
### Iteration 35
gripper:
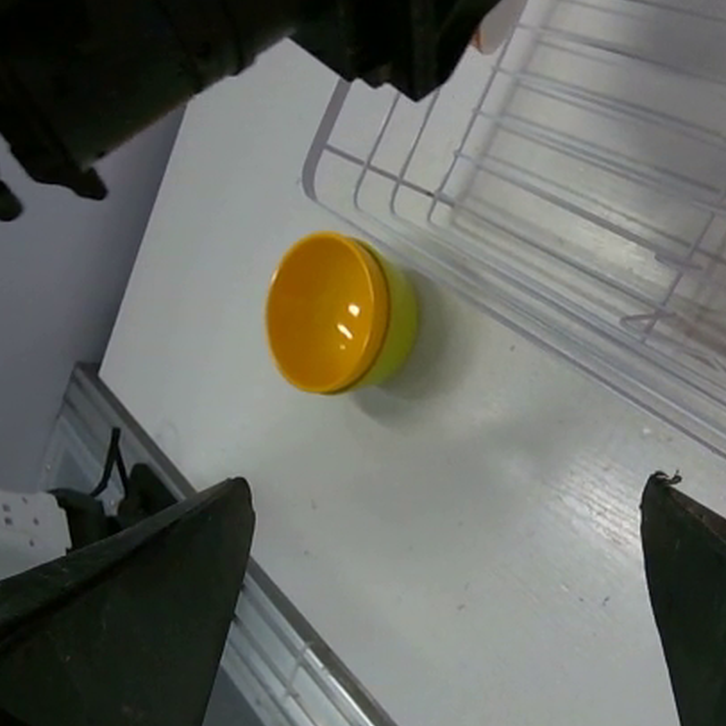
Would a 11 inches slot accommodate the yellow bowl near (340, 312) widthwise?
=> Yes

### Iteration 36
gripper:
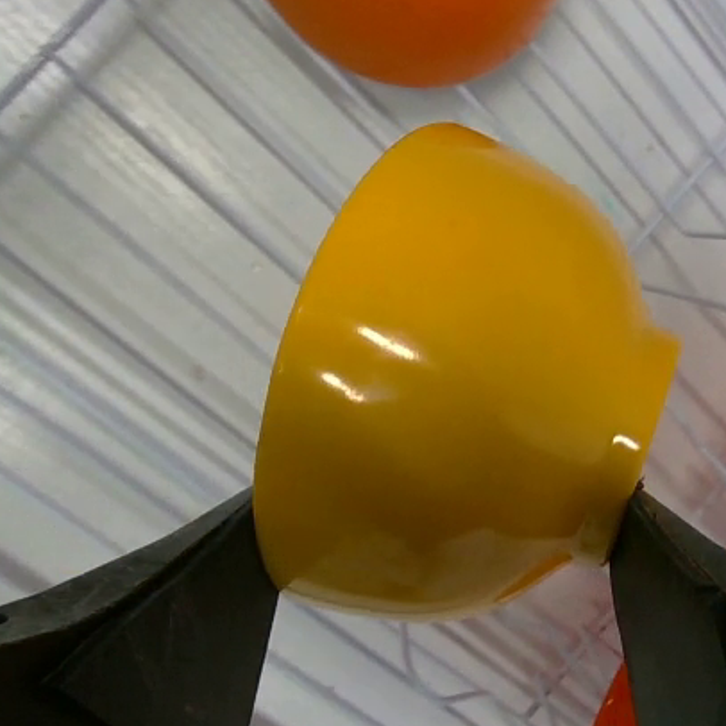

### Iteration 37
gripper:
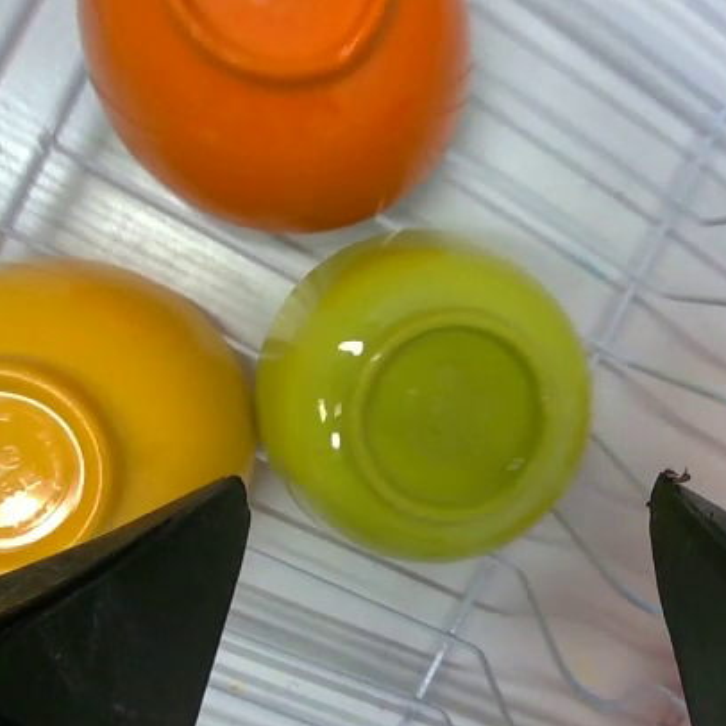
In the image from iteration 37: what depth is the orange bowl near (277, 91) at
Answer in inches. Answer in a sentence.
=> I'd estimate 6.9 inches.
